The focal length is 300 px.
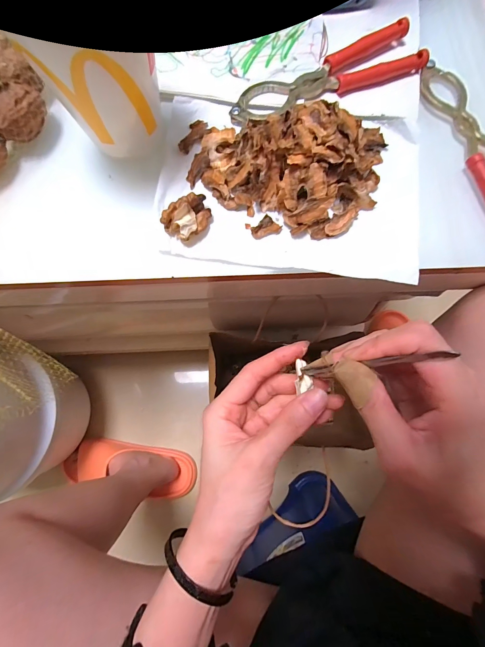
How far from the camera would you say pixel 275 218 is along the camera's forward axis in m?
0.21

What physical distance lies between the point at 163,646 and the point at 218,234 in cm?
26.0

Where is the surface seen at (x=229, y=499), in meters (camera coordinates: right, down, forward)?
(-0.008, 0.103, 0.173)

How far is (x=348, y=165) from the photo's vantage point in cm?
20.4

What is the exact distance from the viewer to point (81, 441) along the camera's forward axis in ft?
1.96

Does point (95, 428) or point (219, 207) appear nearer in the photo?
point (219, 207)

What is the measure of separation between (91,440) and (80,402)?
3.42 inches

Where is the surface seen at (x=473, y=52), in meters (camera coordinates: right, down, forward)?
(0.195, -0.229, 0.250)

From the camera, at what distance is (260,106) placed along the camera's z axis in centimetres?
23.0

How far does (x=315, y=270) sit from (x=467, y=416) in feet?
0.39

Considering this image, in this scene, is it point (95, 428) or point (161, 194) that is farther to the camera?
point (95, 428)

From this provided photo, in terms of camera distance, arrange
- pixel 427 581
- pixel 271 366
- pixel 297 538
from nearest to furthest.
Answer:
pixel 271 366 → pixel 427 581 → pixel 297 538

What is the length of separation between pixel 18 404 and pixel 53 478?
27.6 cm

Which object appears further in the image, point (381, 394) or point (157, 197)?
point (157, 197)

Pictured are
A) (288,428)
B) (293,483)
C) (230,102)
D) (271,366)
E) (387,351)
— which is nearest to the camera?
(387,351)

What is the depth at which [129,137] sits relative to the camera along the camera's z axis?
205 millimetres

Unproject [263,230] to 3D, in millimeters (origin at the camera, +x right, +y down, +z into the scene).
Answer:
(15, -66, 208)

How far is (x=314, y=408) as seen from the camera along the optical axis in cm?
18.3

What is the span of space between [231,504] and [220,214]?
0.623 feet

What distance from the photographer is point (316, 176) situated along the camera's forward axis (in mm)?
199

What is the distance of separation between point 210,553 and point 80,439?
53.2 centimetres

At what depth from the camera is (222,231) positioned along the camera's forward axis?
213 mm

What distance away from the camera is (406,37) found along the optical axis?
0.812 ft
